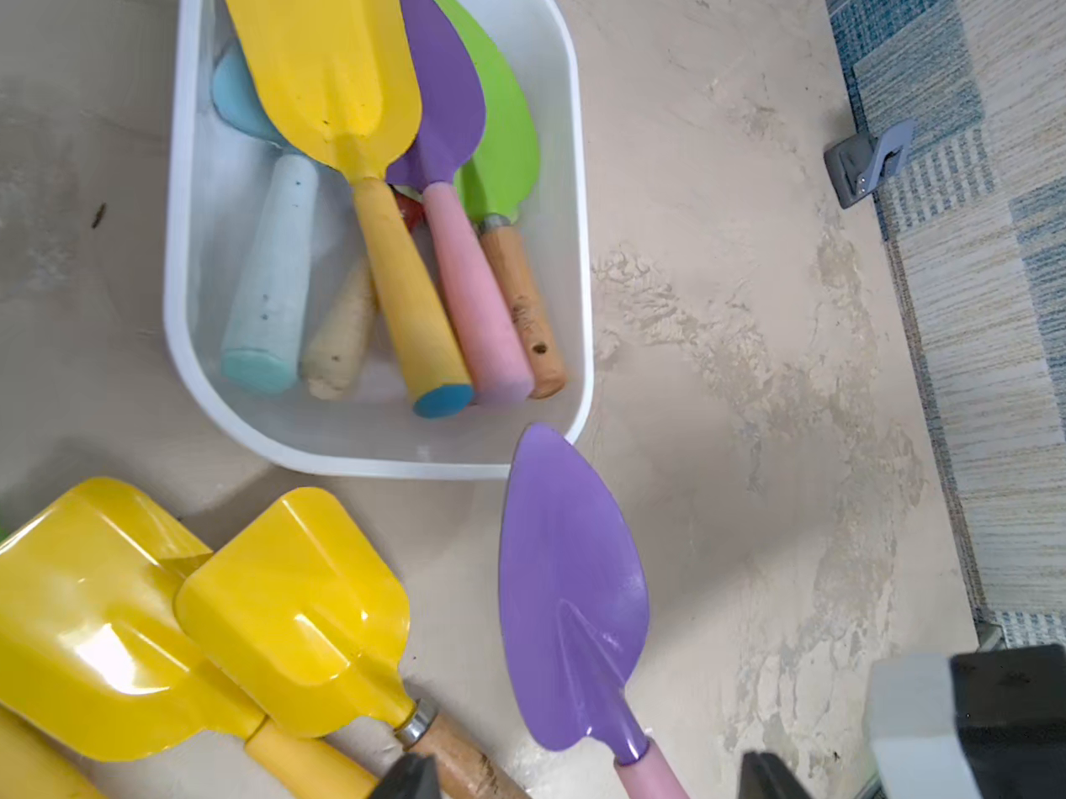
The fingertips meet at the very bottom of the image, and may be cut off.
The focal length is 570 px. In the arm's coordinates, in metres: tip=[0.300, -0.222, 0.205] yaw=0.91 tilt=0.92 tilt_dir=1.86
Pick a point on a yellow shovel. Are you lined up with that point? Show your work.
Yellow shovel: at (295, 607)
Spot straight below the gripper: (343, 683)
Gap right in the image ~ -0.021 m
Gap up in the image ~ 0.027 m
Image right, in the arm's axes = (cos(yaw), sin(yaw)) = (cos(0.91), sin(0.91)) = (0.614, 0.790)
Image up, in the arm's axes = (-sin(yaw), cos(yaw)) = (-0.790, 0.614)
Move = gap right * image right + gap up * image up = -0.021 * (0.614, 0.790) + 0.027 * (-0.790, 0.614) = (-0.034, 0.000) m
New position = tip + move = (0.300, -0.222) + (-0.034, 0.000) = (0.266, -0.222) m
Distance to move = sqrt((-0.034)**2 + 0.000**2) = 0.034 m
Lined up (within 0.02 m)? 0.034 >= 0.02, so no
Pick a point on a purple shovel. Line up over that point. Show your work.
Purple shovel: at (576, 614)
Spot straight below the gripper: (343, 683)
Gap right in the image ~ 0.046 m
Gap up in the image ~ 0.024 m
Image right, in the arm's axes = (cos(yaw), sin(yaw)) = (cos(0.91), sin(0.91)) = (0.614, 0.790)
Image up, in the arm's axes = (-sin(yaw), cos(yaw)) = (-0.790, 0.614)
Move = gap right * image right + gap up * image up = 0.046 * (0.614, 0.790) + 0.024 * (-0.790, 0.614) = (0.009, 0.051) m
New position = tip + move = (0.300, -0.222) + (0.009, 0.051) = (0.309, -0.171) m
Distance to move = sqrt(0.009**2 + 0.051**2) = 0.052 m
Lined up before moving (within 0.02 m)? 0.052 >= 0.02, so no
